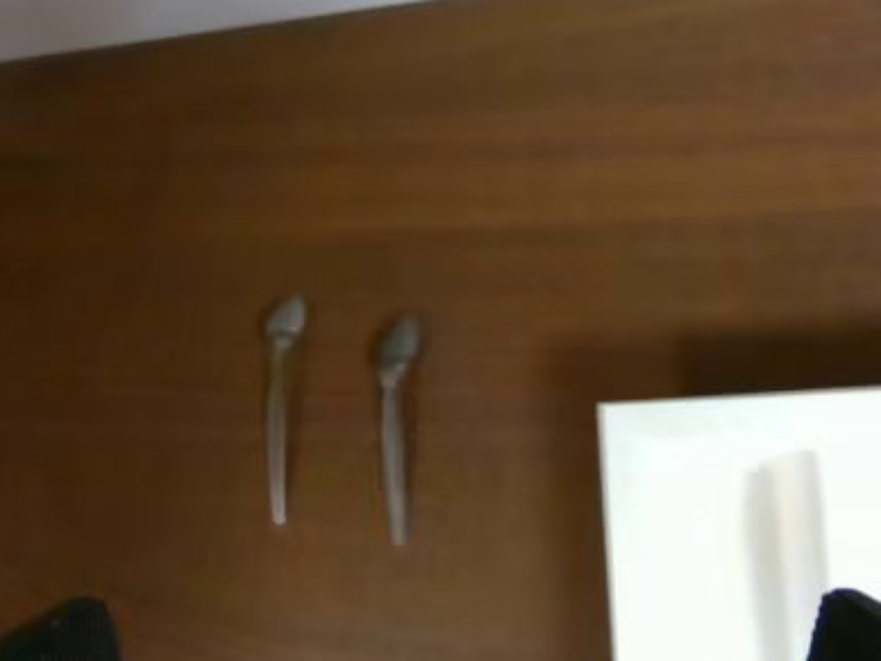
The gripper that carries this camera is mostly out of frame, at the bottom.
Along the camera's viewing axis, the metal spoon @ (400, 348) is 43 centimeters out.
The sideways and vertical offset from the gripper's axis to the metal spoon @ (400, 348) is 4 centimeters to the left and 10 centimeters down.
